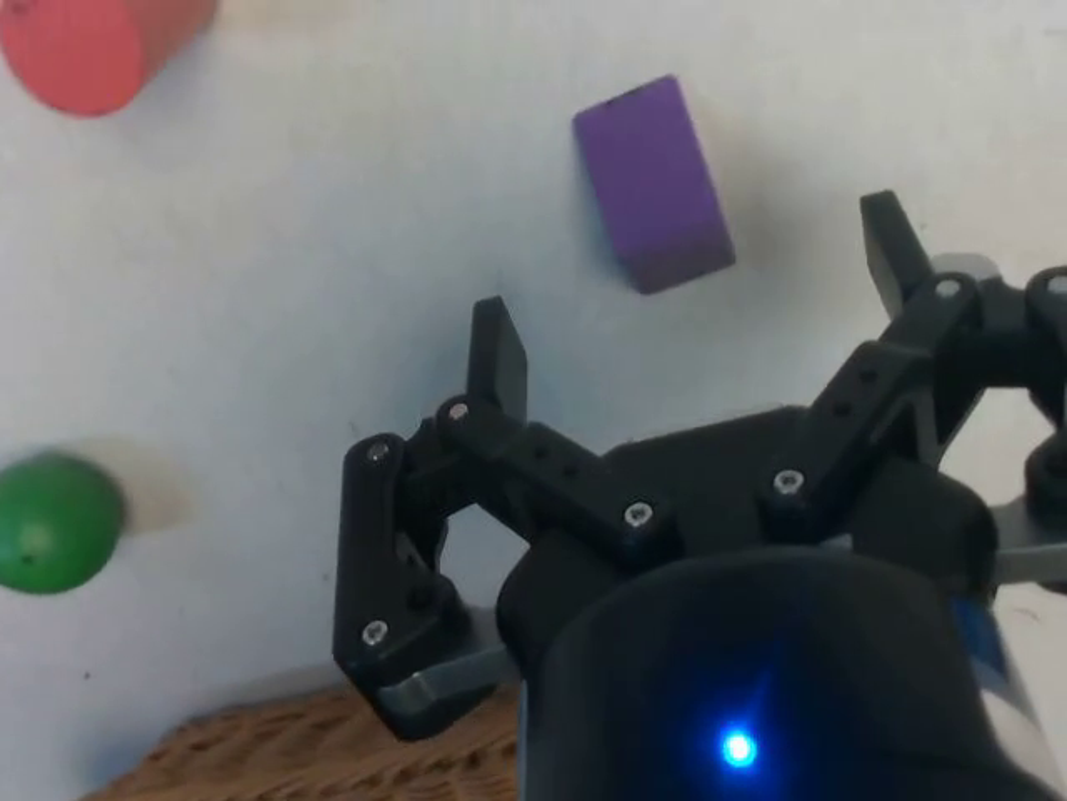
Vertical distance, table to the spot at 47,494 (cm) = 2.5
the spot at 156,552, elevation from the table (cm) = 0.0
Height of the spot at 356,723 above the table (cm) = 2.7
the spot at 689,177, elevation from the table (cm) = 2.5
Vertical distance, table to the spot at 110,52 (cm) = 5.8
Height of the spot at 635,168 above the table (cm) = 2.0
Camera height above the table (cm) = 26.1
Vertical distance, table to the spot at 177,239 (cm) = 0.0
